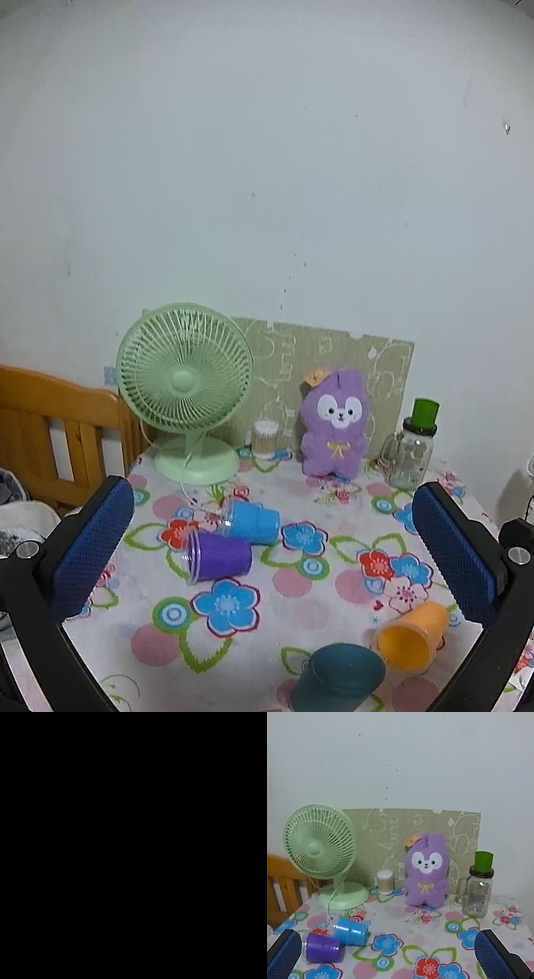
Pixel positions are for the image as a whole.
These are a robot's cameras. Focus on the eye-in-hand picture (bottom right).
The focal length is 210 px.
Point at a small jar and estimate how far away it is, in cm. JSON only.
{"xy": [386, 882], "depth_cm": 70.9}
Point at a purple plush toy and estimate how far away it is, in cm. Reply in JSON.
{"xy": [427, 873], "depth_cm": 60.8}
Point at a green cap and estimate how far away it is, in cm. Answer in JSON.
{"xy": [484, 861], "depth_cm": 51.4}
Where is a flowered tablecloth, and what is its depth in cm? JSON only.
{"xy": [399, 965], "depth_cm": 42.3}
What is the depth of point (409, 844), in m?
0.650
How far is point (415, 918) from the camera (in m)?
0.588
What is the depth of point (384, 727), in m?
0.556
